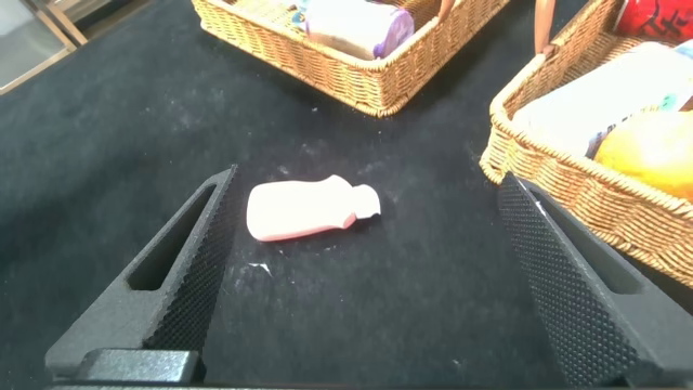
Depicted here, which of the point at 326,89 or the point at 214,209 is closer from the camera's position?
the point at 214,209

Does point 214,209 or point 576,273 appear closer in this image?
point 576,273

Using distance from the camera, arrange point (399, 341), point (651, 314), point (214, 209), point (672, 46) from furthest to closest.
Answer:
point (672, 46), point (399, 341), point (214, 209), point (651, 314)

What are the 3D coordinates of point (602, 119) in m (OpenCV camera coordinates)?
(0.190, -0.058, 0.256)

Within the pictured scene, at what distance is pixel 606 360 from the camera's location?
0.224 feet

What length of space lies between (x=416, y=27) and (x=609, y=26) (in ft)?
0.666

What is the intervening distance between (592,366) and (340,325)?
0.710 feet

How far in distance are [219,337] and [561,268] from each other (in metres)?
0.273

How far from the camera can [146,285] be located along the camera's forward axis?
85 mm

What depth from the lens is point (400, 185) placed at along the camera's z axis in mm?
328

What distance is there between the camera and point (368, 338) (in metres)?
0.263

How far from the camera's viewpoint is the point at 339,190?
0.310m

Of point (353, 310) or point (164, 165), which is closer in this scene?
point (353, 310)

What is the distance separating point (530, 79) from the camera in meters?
0.283

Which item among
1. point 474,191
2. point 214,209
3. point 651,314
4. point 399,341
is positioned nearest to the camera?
point 651,314

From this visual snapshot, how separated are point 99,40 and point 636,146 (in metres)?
0.772

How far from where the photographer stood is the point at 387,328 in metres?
0.263

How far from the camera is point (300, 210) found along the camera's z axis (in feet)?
1.000

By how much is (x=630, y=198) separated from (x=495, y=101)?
0.112 metres

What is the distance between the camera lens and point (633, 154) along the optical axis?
0.227 meters

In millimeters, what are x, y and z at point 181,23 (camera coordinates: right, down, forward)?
(-275, -296, 590)

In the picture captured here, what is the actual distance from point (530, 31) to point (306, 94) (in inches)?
10.56

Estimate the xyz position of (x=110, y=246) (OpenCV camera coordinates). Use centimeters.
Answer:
(-24.1, 4.9, 36.0)
